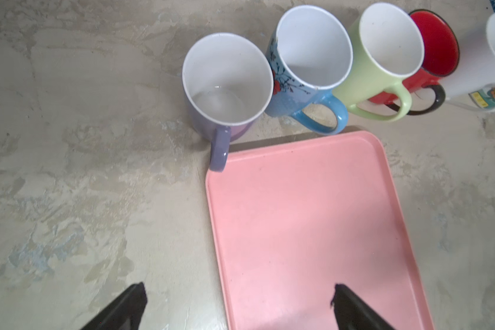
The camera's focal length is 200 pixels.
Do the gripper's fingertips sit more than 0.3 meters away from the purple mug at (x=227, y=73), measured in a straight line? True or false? false
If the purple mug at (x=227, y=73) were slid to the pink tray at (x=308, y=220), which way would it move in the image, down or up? down
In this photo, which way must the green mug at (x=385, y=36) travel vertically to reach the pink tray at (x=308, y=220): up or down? down
